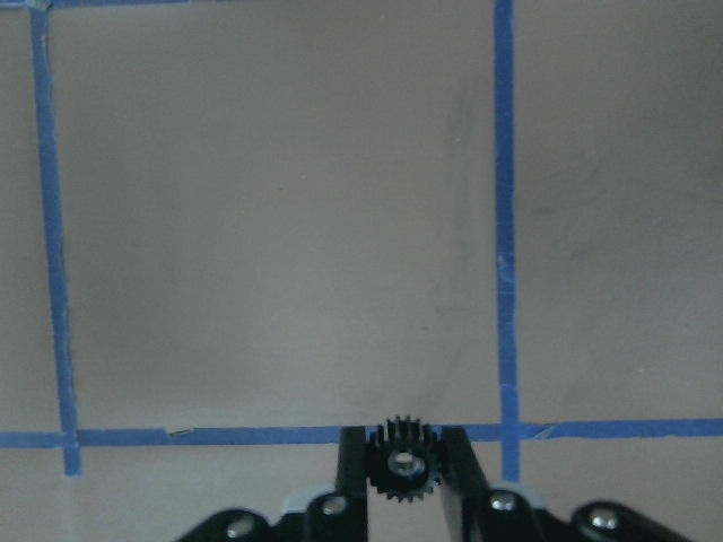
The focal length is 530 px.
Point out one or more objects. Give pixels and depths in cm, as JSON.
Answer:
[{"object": "small black toothed bearing gear", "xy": [400, 464], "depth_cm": 14.0}]

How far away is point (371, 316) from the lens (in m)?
0.28

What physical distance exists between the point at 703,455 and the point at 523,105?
0.21 metres

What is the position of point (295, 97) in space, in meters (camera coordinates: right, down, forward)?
(-0.036, -0.091, 0.276)

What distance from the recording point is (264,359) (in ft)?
0.95

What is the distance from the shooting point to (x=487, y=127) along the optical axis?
0.900ft

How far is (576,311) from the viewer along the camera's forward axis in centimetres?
28.1

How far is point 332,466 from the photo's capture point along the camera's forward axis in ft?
0.96

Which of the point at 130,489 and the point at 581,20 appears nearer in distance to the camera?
the point at 581,20

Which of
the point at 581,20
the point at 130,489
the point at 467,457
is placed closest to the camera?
the point at 467,457

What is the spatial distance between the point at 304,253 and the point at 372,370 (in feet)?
0.24

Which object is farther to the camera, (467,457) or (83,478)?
(83,478)

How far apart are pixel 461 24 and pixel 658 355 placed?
204mm

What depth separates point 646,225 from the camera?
0.28m

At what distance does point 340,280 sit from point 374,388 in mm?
63

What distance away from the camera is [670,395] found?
0.931ft

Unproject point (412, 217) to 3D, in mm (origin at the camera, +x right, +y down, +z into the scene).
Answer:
(26, -29, 280)

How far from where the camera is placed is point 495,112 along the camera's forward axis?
274mm
